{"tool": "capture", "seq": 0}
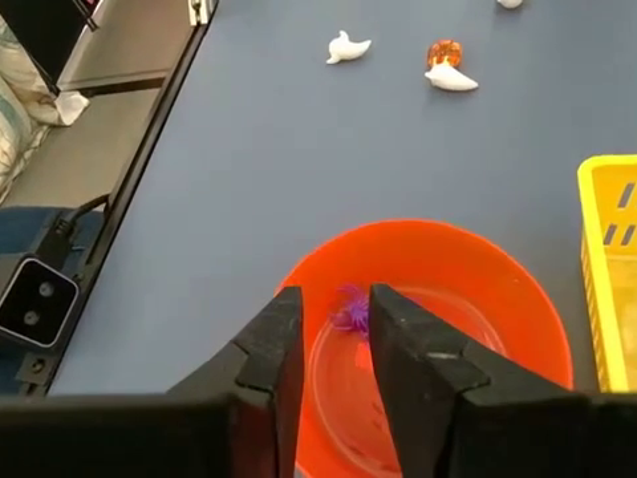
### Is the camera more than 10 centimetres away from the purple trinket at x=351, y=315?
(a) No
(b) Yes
b

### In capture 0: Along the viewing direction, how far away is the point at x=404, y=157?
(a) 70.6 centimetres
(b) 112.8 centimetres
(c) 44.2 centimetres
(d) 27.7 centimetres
d

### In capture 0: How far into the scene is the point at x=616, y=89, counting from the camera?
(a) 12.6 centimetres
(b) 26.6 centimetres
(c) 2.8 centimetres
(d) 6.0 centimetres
b

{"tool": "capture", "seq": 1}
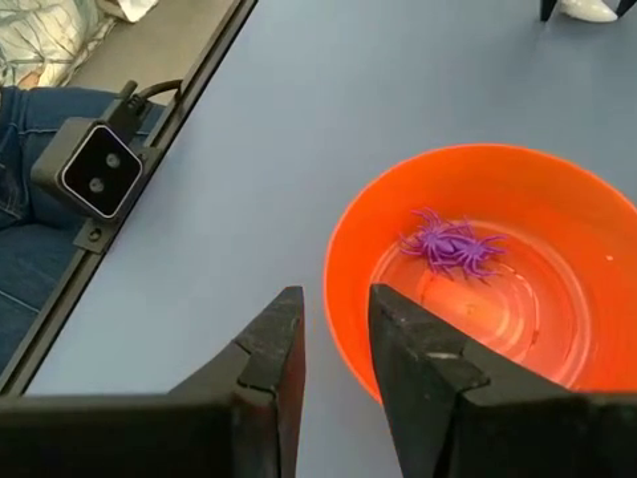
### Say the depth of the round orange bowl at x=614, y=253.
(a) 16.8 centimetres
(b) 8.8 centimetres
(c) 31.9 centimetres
a

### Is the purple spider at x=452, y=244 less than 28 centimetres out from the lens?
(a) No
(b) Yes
b

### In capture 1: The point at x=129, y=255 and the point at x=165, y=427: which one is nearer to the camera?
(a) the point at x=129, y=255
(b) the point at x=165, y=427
b

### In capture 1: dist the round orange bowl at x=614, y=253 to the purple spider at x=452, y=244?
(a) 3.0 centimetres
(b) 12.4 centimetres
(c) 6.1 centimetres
c

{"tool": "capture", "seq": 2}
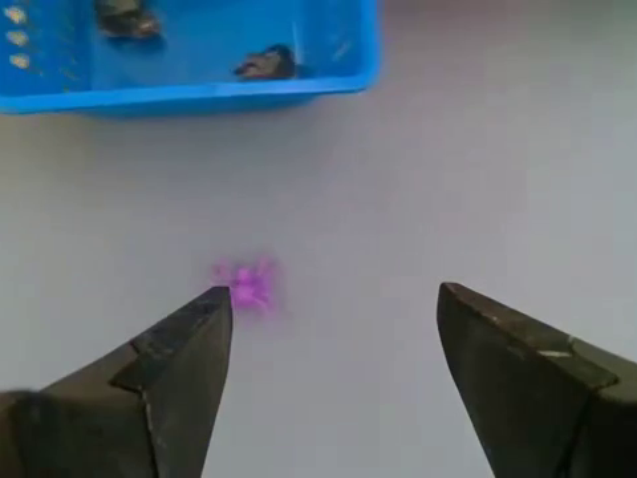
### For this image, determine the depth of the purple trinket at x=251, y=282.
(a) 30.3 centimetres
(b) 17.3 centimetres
b

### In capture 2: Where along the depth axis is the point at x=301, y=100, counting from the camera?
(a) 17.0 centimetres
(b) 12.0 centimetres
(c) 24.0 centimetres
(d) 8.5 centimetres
a

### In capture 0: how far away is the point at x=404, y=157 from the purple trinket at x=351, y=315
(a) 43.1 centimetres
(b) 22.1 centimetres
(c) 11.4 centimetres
c

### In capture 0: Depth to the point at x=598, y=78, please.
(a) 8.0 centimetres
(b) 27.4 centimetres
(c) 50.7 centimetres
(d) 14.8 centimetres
b

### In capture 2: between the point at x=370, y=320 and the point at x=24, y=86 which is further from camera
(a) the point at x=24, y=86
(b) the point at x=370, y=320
b

